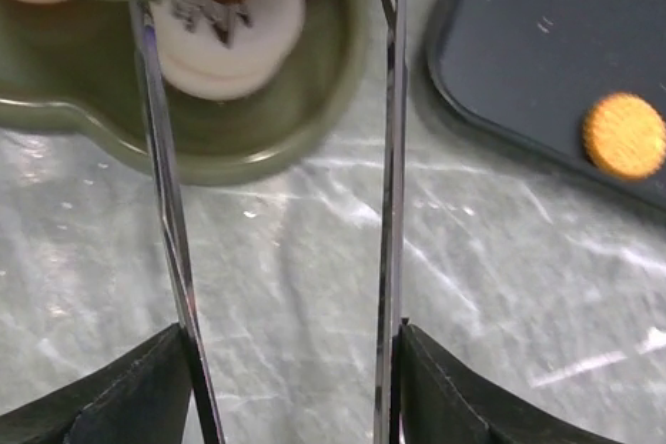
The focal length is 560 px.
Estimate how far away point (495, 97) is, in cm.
31.5
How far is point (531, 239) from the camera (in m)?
0.314
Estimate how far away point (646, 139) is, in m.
0.316
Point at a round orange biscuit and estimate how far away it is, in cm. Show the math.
Location: (626, 136)
Edge pixels: (594, 107), (657, 169)
Apparent span = √((657 − 594)² + (169 − 107)²) = 88 px
Real span ≈ 5.0 cm
Depth = focal length × real span / apparent span = 560 × 5.0 / 88 = 31.8 cm
